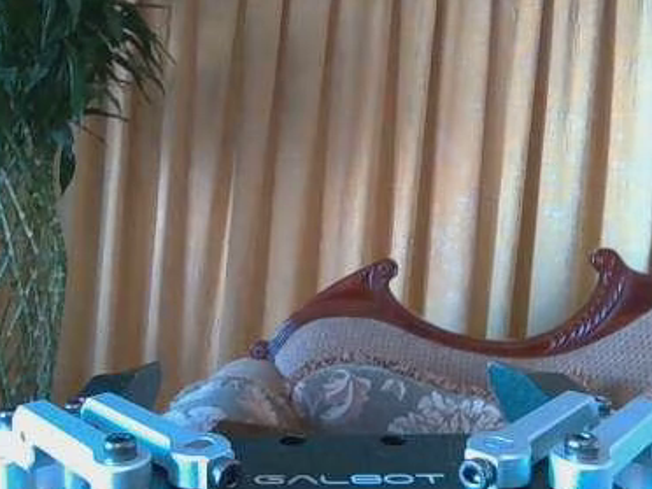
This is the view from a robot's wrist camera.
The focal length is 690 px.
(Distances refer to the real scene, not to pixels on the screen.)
### Let me check the distance from point column 186, row 20 to point column 533, row 139.
Just about 1.29 m.

### Tell me if point column 179, row 81 is beyond 1 m from the camera. Reply YES or NO.
YES

### From point column 102, row 337, how far is point column 342, row 249?
Estimated: 0.95 m.

### Estimate the real-world distance between point column 538, row 181 and point column 179, row 81.
Somewhere around 1.31 m.

### Tell me the distance from the camera to point column 102, row 337.
2.53 m, roughly.

